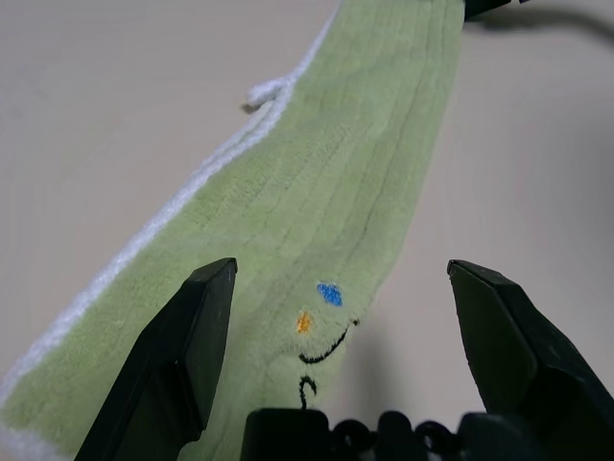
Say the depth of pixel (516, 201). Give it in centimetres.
Roughly 22.6 cm
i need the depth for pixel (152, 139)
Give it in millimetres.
Roughly 232 mm
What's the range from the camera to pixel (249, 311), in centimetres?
Roughly 16.6 cm
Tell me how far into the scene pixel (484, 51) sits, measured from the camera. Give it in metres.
Roughly 0.336 m
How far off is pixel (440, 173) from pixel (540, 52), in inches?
Roughly 8.6 in
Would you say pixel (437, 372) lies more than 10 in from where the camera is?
No
